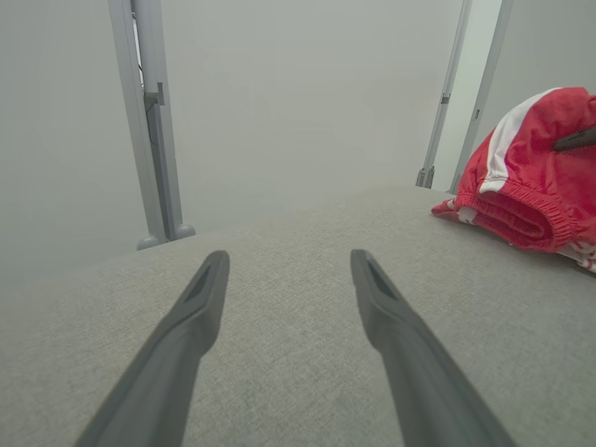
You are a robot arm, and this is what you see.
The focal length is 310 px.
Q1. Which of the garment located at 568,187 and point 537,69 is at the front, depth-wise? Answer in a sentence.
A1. The garment located at 568,187 is in front.

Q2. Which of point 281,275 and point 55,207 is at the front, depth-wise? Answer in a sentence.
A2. Point 281,275 is in front.

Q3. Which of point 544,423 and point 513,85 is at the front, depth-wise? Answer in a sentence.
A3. Point 544,423 is in front.

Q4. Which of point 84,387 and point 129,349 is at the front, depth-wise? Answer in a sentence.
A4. Point 84,387 is in front.

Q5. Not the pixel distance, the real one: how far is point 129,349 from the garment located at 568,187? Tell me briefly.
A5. Looks like 367 mm.

